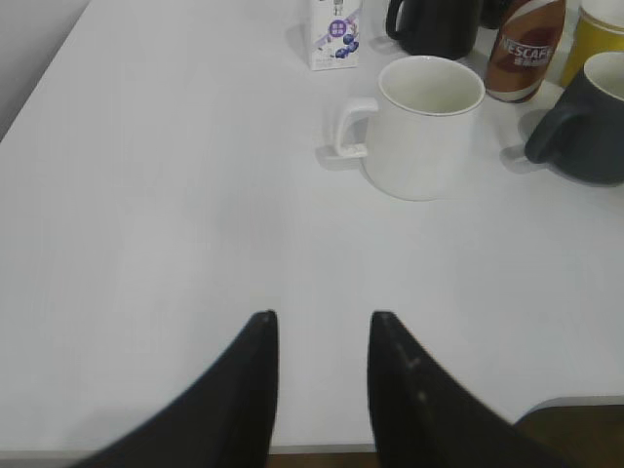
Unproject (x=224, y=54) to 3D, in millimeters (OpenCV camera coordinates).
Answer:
(-101, -187, 553)

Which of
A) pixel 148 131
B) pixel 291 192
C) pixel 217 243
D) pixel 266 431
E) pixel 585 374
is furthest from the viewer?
pixel 148 131

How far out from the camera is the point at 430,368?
0.089 metres

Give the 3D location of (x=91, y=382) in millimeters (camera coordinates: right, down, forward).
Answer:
(-133, 100, 292)

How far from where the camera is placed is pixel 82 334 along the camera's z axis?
0.312 meters

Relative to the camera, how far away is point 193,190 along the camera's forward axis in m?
0.403

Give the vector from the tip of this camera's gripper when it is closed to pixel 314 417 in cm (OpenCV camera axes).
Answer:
(-0.2, 8.1, 16.0)

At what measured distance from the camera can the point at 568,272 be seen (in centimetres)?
35.5

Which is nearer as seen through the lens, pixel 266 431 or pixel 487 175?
pixel 266 431

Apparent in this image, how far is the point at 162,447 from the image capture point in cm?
6.5

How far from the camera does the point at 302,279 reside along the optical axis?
0.345 meters

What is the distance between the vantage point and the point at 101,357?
302 mm

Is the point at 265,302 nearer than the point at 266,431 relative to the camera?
No

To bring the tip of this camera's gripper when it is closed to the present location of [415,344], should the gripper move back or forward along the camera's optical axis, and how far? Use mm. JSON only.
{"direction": "back", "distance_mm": 21}

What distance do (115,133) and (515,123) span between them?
0.385 metres

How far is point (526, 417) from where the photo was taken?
283mm

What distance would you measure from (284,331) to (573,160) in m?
0.287

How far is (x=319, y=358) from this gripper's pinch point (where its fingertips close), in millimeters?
193

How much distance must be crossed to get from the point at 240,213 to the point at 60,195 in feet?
0.487

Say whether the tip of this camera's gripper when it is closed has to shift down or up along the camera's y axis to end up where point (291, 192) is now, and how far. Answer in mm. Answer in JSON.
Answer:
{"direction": "up", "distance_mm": 56}

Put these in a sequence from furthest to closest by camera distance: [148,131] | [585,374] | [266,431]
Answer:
[148,131], [585,374], [266,431]

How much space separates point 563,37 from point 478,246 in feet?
1.227

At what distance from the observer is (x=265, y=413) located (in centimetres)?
9.8

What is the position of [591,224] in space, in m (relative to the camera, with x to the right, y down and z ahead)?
(0.223, 0.006, 0.387)

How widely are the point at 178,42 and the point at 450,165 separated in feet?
1.189

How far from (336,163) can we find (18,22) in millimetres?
405

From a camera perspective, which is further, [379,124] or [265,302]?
[379,124]
